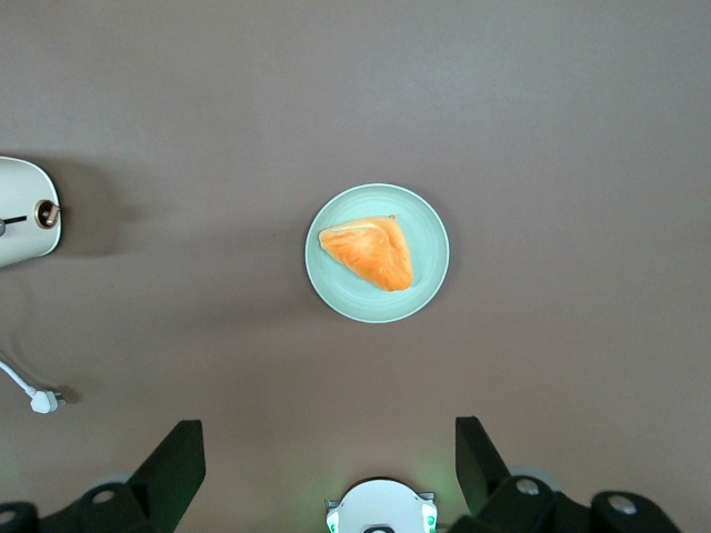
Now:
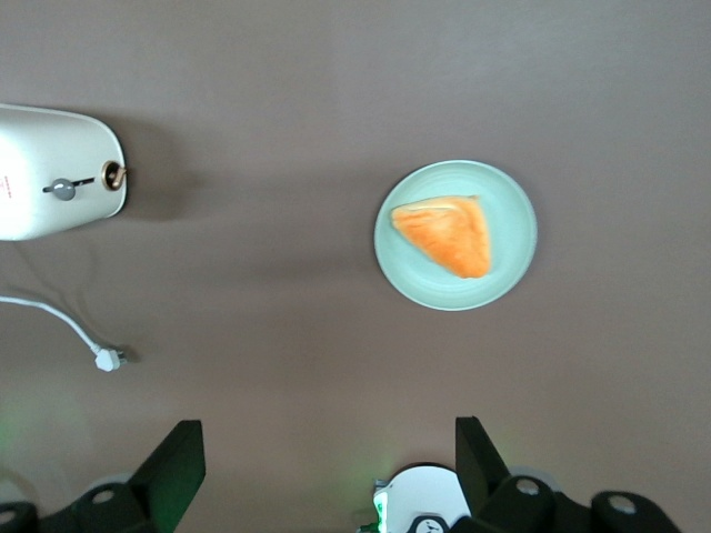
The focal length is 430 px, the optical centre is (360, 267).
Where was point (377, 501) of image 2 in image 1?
[330, 522]
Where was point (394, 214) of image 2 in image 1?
[321, 236]
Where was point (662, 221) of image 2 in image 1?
[556, 228]
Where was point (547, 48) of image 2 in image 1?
[440, 85]
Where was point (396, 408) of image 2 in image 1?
[340, 424]
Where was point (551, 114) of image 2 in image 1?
[451, 140]
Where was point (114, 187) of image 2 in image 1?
[48, 224]
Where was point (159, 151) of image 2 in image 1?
[94, 189]
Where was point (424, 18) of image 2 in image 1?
[333, 62]
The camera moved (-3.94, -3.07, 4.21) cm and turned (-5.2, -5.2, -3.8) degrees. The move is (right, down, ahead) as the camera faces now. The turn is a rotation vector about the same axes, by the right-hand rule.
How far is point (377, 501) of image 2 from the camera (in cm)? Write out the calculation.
Same point in image 1: (330, 522)
Lens distortion: small
Without the rotation = (330, 522) rotated by (5.2, 5.2, 3.8) degrees = (355, 470)
Disparity in y = 470 − 501 = -31 px
Pixels from centre = 470 − 267 = 203 px
Depth = (focal length × move down − pixels from centre × move ahead) ÷ disparity = (430 × (-3.07) − 203 × 4.21) ÷ (-31) = (-1320.1 − 854.63) ÷ (-31) = -2174.73 ÷ (-31) = 70.2 cm
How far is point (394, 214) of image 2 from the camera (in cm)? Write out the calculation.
Same point in image 1: (321, 236)
Lens distortion: small
Without the rotation = (321, 236) rotated by (5.2, 5.2, 3.8) degrees = (363, 195)
Disparity in x = 363 − 394 = -31 px
Pixels from centre = 363 − 360 = 3 px
Depth = (focal length × move right − pixels from centre × move ahead) ÷ disparity = (430 × (-3.94) − 3 × 4.21) ÷ (-31) = (-1694.2 − 12.63) ÷ (-31) = -1706.83 ÷ (-31) = 55.1 cm
